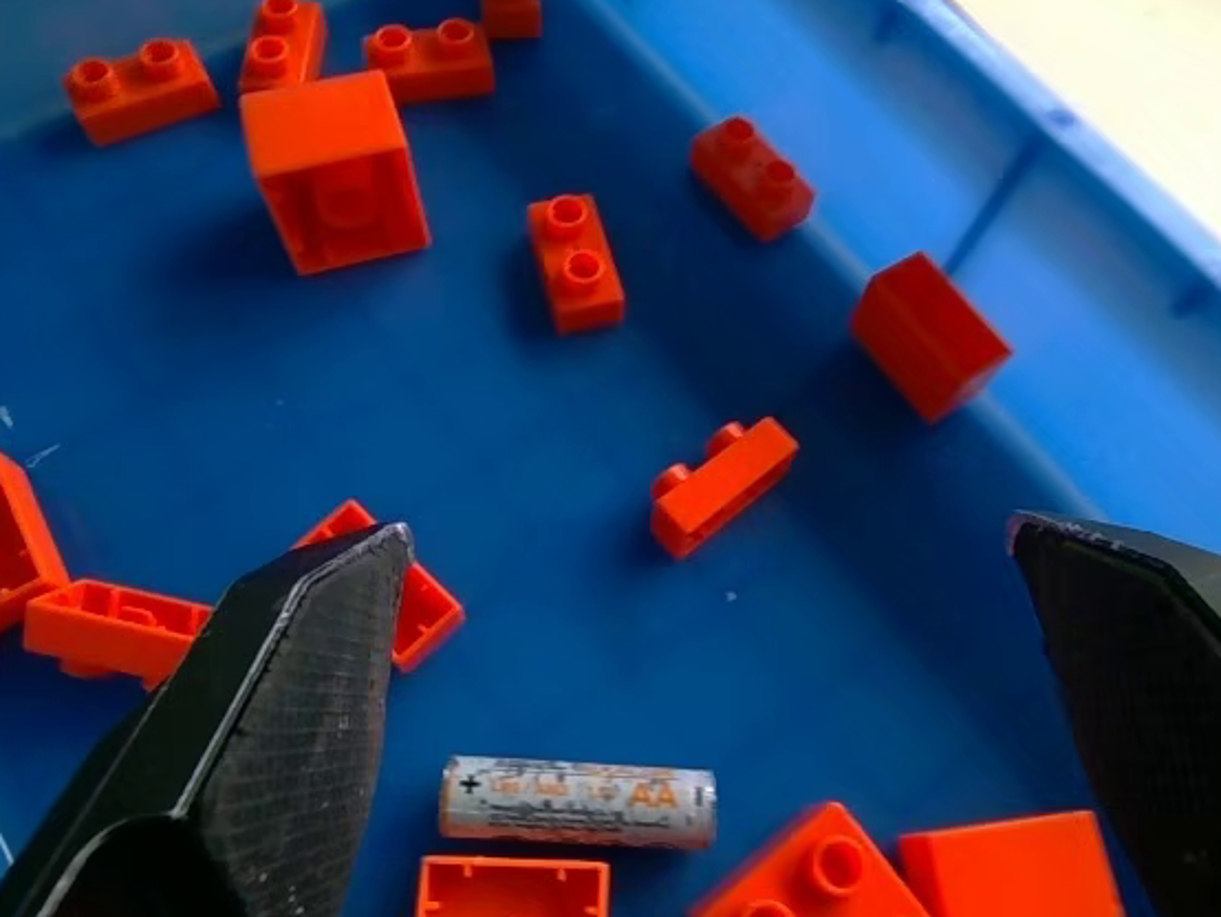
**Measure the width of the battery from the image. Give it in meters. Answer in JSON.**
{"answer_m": 0.013}

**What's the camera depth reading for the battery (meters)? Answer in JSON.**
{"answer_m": 0.145}

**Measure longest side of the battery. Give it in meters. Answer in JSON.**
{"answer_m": 0.046}

